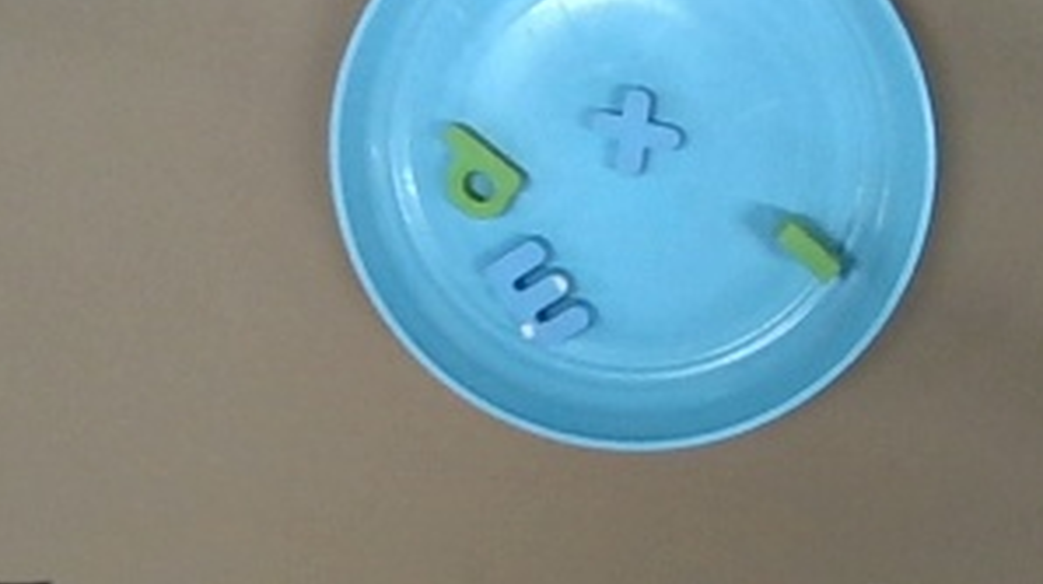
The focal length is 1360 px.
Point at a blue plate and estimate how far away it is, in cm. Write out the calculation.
Location: (638, 131)
Edge pixels: (334, 153), (932, 153)
Size in pixels = 932 - 334 = 598 px
Actual size ≈ 19.9 cm
Depth = focal length * actual size / size in pixels = 1360 * 19.9 / 598 = 45.3 cm
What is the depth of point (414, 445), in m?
0.507
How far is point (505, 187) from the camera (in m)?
0.471
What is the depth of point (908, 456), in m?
0.482
